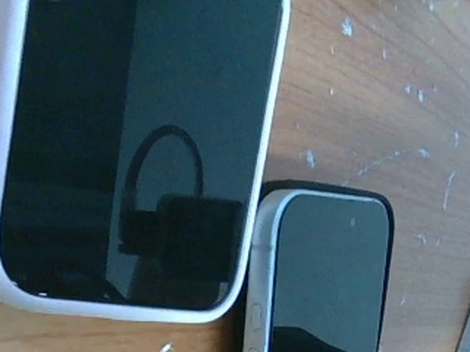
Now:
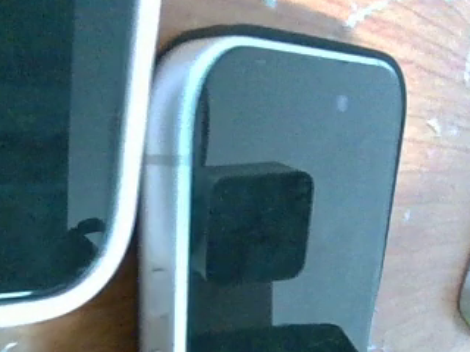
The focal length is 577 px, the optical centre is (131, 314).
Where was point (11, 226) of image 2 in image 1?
[194, 274]
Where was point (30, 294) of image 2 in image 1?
[197, 308]
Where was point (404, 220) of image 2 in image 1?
[401, 303]
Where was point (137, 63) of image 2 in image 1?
[251, 201]
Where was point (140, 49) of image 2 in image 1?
[253, 194]
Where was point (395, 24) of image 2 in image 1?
[389, 173]
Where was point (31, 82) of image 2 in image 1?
[209, 209]
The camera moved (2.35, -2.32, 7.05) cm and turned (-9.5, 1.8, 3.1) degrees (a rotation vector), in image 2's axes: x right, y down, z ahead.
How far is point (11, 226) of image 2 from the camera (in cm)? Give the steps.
Same point in image 1: (194, 274)
Lens distortion: small
Without the rotation = (194, 274) rotated by (9.5, -1.8, -3.1) degrees = (172, 173)
Disparity in x = 172 - 11 = 161 px
Pixels from centre = 172 - 131 = 41 px
Depth = (focal length · move right - pixels from centre · move ahead) / disparity = (577 · 2.35 - 41 · 7.05) / 161 = (1355.95 - 289.05) / 161 = 1066.9 / 161 = 6.6 cm
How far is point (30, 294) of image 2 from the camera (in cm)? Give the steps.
Same point in image 1: (197, 308)
Lens distortion: small
Without the rotation = (197, 308) rotated by (9.5, -1.8, -3.1) degrees = (177, 208)
Disparity in x = 177 - 30 = 147 px
Pixels from centre = 177 - 131 = 46 px
Depth = (focal length · move right - pixels from centre · move ahead) / disparity = (577 · 2.35 - 46 · 7.05) / 147 = (1355.95 - 324.3) / 147 = 1031.65 / 147 = 7.0 cm
